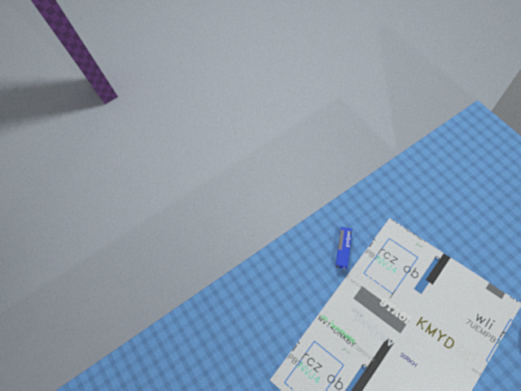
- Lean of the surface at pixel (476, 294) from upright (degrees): 90
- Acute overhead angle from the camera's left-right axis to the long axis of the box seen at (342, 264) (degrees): 79
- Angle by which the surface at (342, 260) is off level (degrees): 0
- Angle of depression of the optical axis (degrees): 65
